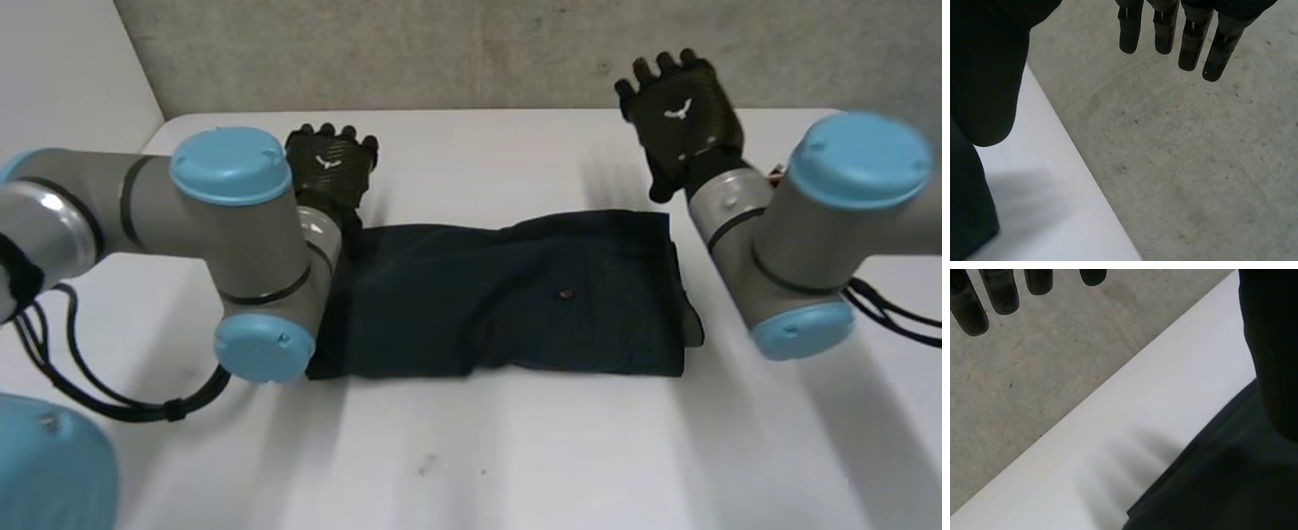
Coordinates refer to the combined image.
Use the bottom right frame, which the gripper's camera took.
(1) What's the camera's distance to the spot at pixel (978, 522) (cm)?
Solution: Close to 43.5 centimeters.
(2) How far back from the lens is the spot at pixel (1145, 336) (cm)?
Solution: I'd say 58.7 centimeters.
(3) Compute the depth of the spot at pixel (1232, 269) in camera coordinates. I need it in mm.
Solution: Approximately 624 millimeters.
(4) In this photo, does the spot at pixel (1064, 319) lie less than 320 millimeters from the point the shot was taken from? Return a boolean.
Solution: False
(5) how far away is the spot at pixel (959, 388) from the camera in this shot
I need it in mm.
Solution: Maybe 493 millimeters.
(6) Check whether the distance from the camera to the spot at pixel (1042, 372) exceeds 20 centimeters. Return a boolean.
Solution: True
